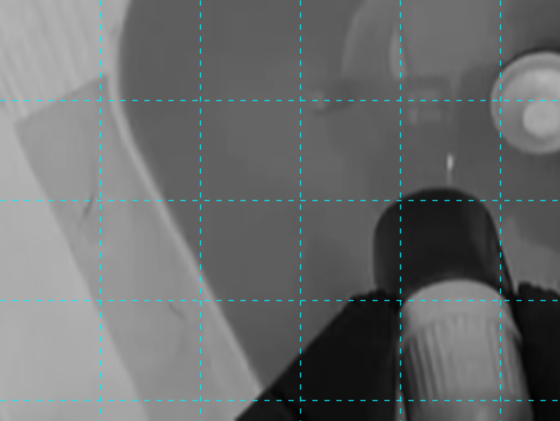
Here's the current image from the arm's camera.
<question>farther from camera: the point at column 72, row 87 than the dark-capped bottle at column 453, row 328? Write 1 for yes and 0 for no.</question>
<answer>1</answer>
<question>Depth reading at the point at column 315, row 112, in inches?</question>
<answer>About 6.9 in</answer>
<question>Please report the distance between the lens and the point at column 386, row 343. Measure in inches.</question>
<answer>About 3.4 in</answer>
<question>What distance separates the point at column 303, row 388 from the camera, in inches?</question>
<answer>About 3.0 in</answer>
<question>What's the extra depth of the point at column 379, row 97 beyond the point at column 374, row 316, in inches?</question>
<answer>About 2.9 in</answer>
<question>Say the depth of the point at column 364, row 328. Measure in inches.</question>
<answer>About 3.6 in</answer>
